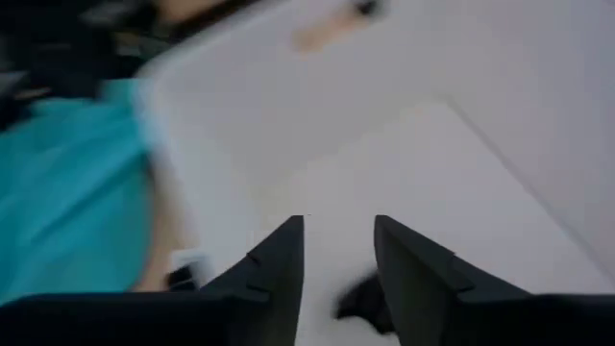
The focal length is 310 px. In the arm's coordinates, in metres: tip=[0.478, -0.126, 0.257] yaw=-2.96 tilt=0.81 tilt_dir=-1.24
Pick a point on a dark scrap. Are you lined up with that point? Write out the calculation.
Dark scrap: pixel (363, 303)
Where the gripper would land if lowered straight down: (354, 289)
Offset right in the picture ~ 0.008 m
Offset up in the picture ~ -0.014 m
Picture right, in the arm's axes = (cos(yaw), sin(yaw)) = (cos(-2.96), sin(-2.96)) = (-0.984, -0.181)
Picture up, in the arm's axes = (-sin(yaw), cos(yaw)) = (0.181, -0.984)
Move = offset right * picture right + offset up * picture up = 0.008 * (-0.984, -0.181) + (-0.014) * (0.181, -0.984) = (-0.010, 0.012) m
Target = tip + move = (0.478, -0.126) + (-0.010, 0.012) = (0.468, -0.114) m
Distance to move = sqrt((-0.010)**2 + 0.012**2) = 0.016 m
Lined up (within 0.02 m)? 0.016 < 0.02, so yes
